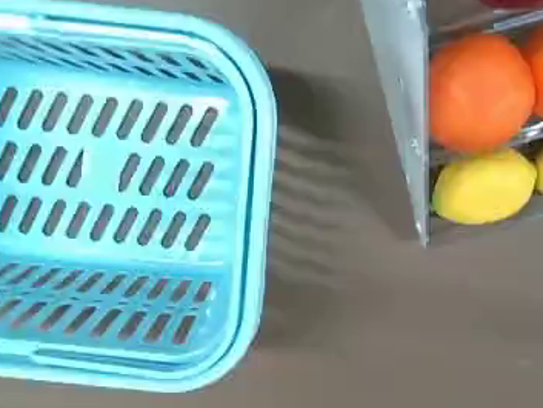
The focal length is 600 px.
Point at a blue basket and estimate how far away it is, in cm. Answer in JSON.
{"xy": [53, 167], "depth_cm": 53.2}
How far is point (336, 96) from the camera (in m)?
0.519
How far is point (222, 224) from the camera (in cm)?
54.2
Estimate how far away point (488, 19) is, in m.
0.399
